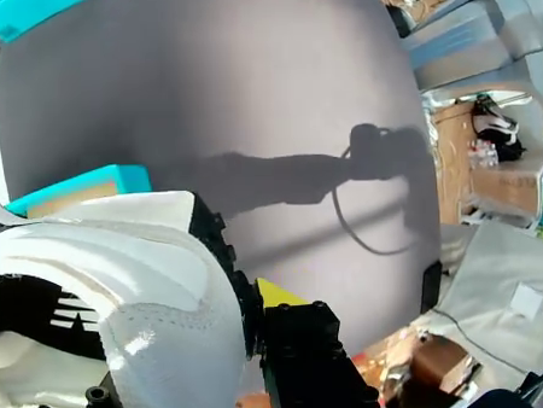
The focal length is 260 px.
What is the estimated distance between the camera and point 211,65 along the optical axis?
39.7cm

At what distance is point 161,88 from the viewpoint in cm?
38.1

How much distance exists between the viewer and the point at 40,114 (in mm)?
319

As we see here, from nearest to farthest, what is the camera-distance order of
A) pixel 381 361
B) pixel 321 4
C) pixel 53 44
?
pixel 53 44, pixel 321 4, pixel 381 361

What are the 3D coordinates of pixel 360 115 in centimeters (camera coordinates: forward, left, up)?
(48.4, -18.8, 17.7)

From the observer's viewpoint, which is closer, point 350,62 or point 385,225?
point 350,62

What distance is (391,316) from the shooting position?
594 millimetres

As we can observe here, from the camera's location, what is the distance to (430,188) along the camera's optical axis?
564mm

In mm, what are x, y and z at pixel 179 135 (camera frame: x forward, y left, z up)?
(402, 155, 115)

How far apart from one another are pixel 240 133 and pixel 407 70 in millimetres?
453

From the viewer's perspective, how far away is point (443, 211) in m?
1.613

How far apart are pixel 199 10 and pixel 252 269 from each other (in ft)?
1.681

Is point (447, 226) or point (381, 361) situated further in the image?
point (381, 361)

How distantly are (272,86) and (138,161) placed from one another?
275 mm

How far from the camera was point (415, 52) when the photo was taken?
2.331ft

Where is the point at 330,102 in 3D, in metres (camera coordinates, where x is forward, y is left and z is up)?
(0.463, -0.119, 0.195)

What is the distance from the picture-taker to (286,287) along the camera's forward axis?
0.492m

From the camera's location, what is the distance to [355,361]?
147.9 cm

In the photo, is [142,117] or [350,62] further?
[350,62]

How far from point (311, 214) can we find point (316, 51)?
0.325 m

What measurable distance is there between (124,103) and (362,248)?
1.811 feet

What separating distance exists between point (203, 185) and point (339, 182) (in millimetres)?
260

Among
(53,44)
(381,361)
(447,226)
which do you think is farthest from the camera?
(381,361)
